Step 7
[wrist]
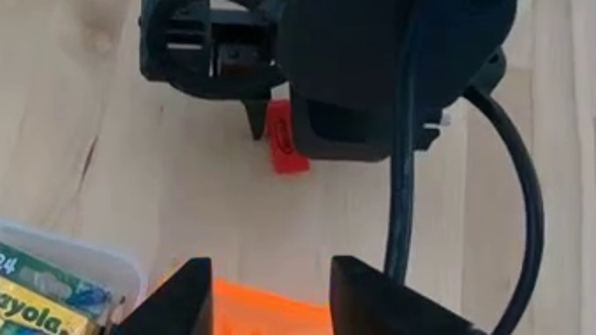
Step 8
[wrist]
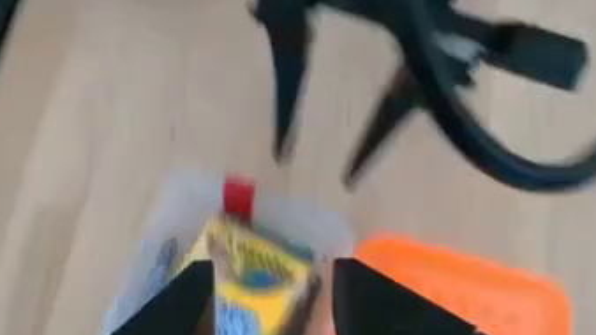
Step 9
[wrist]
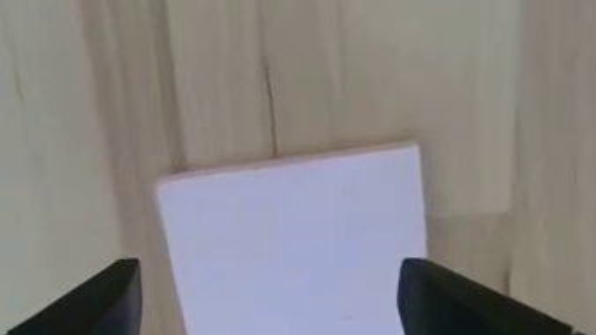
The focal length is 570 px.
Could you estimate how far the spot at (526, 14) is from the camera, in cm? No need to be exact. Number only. 16
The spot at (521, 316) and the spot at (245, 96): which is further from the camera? spot at (245, 96)
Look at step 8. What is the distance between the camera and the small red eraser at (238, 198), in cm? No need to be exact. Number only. 40
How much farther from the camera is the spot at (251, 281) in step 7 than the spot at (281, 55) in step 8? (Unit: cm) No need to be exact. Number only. 6
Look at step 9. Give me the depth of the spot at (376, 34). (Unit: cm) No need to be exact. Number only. 16
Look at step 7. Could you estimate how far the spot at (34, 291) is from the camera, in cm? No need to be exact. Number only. 29
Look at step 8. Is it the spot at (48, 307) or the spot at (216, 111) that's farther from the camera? spot at (216, 111)
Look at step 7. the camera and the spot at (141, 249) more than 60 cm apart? no
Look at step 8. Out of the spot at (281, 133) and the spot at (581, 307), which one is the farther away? spot at (581, 307)
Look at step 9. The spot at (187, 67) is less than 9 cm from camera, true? no
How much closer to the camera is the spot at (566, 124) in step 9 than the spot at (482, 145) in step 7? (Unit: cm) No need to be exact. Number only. 23
